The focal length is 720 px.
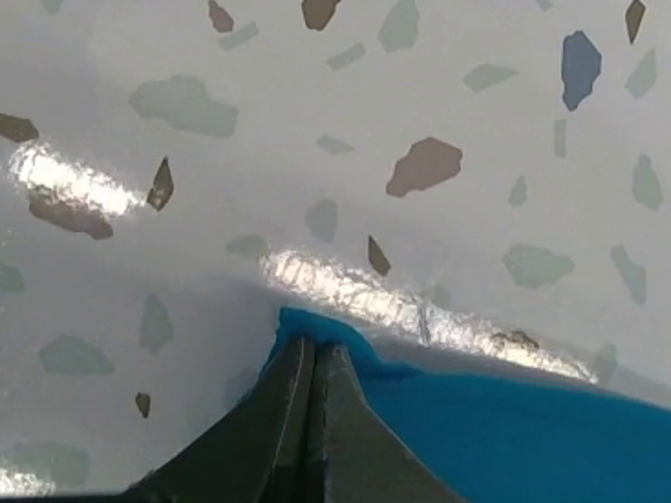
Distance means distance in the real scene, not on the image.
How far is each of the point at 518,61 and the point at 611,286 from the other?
68 mm

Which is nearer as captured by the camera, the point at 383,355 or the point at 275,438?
the point at 275,438

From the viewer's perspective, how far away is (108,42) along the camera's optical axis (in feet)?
0.57

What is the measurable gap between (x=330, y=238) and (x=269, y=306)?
23mm

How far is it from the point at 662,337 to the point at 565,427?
3.9 cm

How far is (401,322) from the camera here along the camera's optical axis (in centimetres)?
18.8

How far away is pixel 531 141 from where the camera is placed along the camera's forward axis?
194 millimetres

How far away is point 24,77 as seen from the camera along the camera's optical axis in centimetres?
17.0

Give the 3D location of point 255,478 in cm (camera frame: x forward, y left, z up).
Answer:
(8.1, 0.9, -2.5)

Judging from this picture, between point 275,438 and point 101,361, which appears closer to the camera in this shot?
point 275,438

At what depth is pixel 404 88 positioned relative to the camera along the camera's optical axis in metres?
0.19

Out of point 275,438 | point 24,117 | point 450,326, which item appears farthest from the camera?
point 450,326

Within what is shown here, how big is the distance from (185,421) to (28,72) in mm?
92

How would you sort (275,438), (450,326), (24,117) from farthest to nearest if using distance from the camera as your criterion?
1. (450,326)
2. (24,117)
3. (275,438)

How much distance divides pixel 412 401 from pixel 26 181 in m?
0.11

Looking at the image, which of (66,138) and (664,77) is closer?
(66,138)

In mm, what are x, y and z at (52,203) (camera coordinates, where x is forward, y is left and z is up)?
(171, 68, 11)

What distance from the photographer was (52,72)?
0.17 metres

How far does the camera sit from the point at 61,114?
17.1cm

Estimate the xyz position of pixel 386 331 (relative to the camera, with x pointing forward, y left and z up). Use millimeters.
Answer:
(187, -14, -21)

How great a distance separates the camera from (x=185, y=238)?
177 mm

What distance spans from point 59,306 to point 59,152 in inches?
1.45

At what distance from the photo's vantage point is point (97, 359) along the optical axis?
0.17m
